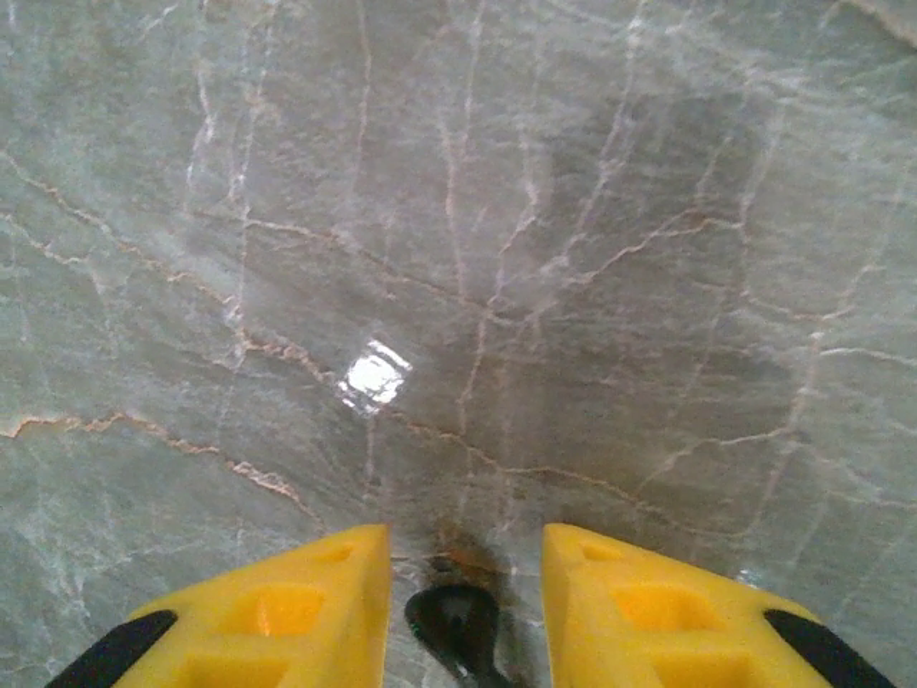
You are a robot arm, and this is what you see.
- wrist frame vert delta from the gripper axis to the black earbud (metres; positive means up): -0.005
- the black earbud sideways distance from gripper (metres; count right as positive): -0.002
